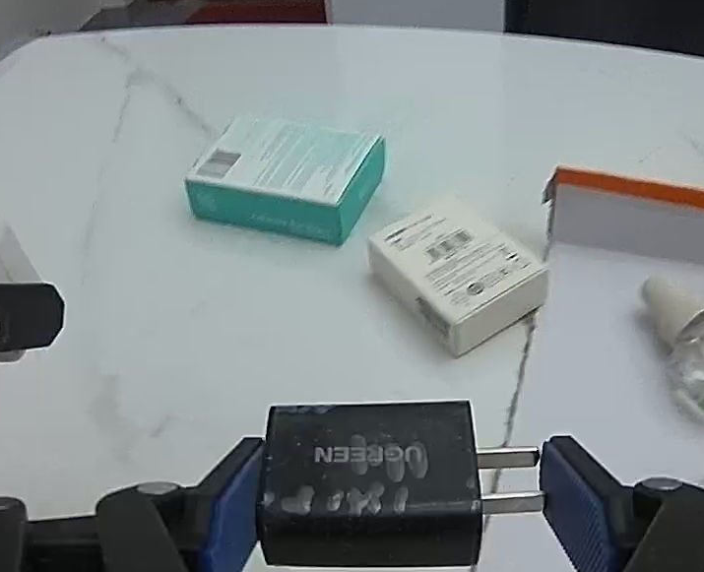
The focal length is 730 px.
Question: Where along the depth axis is point [561, 208], counting from the camera?
Answer: About 37.1 cm

Question: How far does the camera sit from point [369, 345]?
Answer: About 35.4 cm

Question: Estimate the distance from the camera to point [435, 100].
Answer: About 51.1 cm

Question: I need to know if point [668, 253] is closer than 20 cm to the camera.
Answer: No

